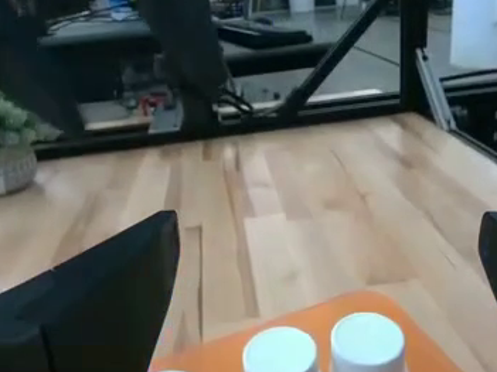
Input: Shift needed to aim at the white cap at (281,350), excluding any forward motion?
Output: Correction is 1.5 cm to the left and 11.2 cm down.
Input: Along the line the hand is pointing, how far ahead of the fingertips does the white cap at (281,350) lie?
Output: About 8.1 cm.
